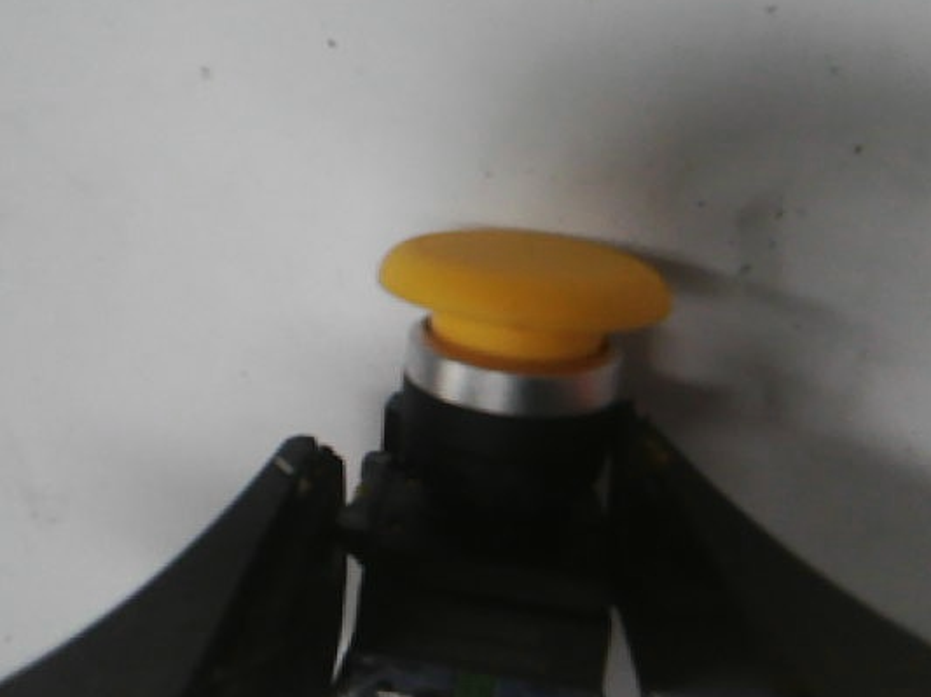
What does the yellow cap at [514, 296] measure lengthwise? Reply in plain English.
The actual length of the yellow cap at [514, 296] is close to 3.6 cm.

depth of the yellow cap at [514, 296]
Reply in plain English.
The yellow cap at [514, 296] has a depth from the camera of 9.9 cm.

